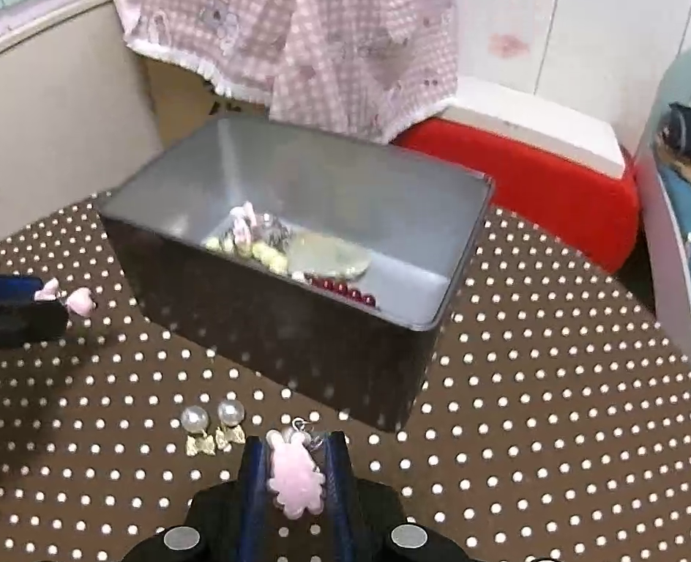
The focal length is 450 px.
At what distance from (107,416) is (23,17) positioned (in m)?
0.96

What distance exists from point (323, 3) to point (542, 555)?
80.1 centimetres

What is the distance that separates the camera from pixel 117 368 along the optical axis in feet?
0.64

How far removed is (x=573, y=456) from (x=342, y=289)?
0.14 meters

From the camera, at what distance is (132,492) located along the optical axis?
0.507 feet

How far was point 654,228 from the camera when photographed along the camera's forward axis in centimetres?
99.7

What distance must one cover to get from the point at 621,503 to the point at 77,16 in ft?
3.47

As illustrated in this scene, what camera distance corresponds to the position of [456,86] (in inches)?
45.97

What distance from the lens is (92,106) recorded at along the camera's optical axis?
2.674 feet

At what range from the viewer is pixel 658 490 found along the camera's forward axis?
161mm

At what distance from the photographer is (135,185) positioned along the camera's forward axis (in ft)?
0.61

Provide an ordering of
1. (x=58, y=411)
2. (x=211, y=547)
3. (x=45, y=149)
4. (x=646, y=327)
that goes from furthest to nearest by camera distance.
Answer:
(x=45, y=149) → (x=646, y=327) → (x=58, y=411) → (x=211, y=547)

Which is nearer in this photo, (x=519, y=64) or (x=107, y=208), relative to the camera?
(x=107, y=208)

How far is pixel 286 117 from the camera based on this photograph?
763 millimetres

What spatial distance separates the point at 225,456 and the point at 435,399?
0.307 ft

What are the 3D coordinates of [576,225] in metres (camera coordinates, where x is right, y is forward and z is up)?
(0.657, 1.166, 0.175)

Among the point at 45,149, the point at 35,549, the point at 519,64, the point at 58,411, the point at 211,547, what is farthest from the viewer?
the point at 519,64

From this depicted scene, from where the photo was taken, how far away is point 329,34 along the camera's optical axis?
28.45 inches

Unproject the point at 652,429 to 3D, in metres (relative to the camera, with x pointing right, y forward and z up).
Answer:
(0.160, 0.183, -0.067)

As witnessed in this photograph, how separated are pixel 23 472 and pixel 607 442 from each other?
274 millimetres

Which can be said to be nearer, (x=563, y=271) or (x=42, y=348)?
(x=42, y=348)

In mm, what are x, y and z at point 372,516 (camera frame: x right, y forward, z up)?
(6, 79, -45)

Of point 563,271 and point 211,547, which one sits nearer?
point 211,547
